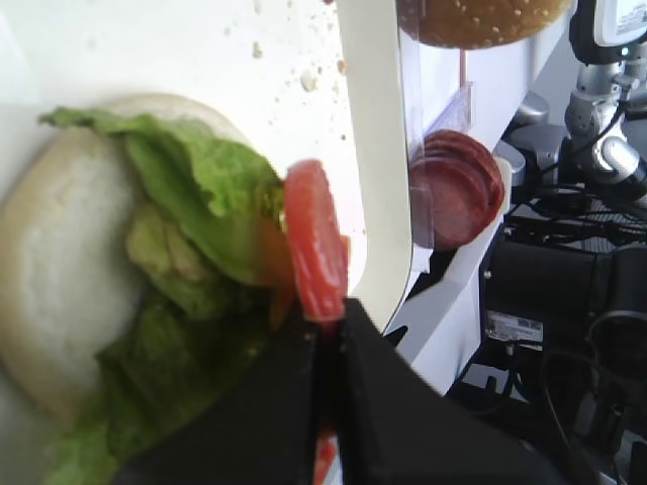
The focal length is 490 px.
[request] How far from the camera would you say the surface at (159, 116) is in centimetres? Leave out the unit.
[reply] 12.0
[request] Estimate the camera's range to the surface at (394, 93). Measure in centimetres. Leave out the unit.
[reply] 22.9
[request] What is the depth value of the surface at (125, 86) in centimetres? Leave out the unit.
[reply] 12.9
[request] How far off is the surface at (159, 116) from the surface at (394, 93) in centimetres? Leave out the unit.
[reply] 13.5
